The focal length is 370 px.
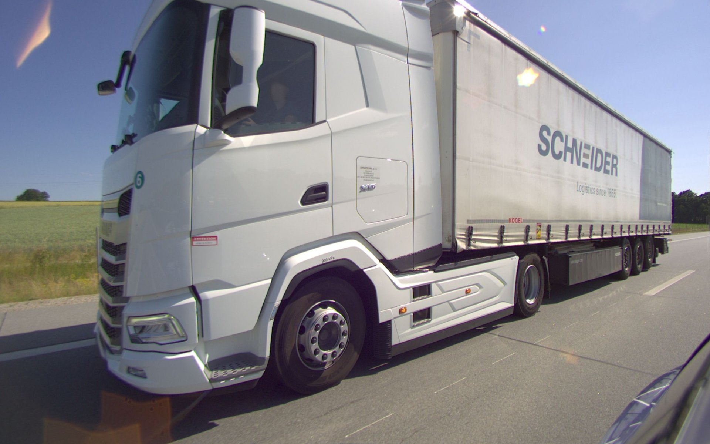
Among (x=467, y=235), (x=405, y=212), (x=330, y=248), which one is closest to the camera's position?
(x=330, y=248)

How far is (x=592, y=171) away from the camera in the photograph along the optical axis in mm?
7409

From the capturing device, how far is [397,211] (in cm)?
375

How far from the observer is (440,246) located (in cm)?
421

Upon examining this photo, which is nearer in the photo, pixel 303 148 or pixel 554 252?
pixel 303 148

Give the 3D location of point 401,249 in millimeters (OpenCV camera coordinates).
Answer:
(527, 312, 3747)

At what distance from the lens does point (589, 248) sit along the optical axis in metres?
8.23

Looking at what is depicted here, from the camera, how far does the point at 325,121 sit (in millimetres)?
3142

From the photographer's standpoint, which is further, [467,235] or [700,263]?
[700,263]

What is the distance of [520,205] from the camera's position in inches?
210

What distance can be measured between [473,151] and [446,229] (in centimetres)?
105

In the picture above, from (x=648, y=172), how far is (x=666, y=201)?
2.49m

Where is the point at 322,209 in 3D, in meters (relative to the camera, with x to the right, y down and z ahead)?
(-0.24, -0.07, 3.15)

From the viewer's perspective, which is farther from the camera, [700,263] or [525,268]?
[700,263]

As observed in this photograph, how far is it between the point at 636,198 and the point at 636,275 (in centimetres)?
200

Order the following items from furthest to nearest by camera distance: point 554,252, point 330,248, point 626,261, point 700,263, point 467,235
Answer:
point 700,263 > point 626,261 > point 554,252 > point 467,235 > point 330,248

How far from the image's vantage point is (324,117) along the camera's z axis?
2.81 m

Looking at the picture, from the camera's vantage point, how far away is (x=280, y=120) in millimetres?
2923

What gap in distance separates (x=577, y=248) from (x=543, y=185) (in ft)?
9.14

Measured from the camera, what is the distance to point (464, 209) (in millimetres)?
4550

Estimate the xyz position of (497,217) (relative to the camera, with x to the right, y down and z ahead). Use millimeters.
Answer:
(1979, 2, 4944)

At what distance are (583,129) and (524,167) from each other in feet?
8.68

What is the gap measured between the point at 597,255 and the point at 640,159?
4409mm
